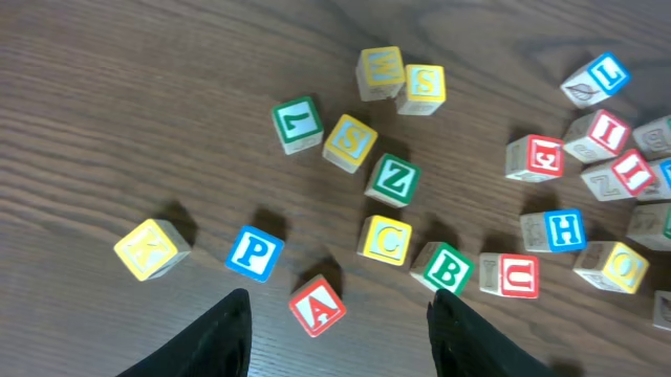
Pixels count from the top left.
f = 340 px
The straight-line distance between the gripper tips and the blue block at (x=257, y=246) is 15 cm.
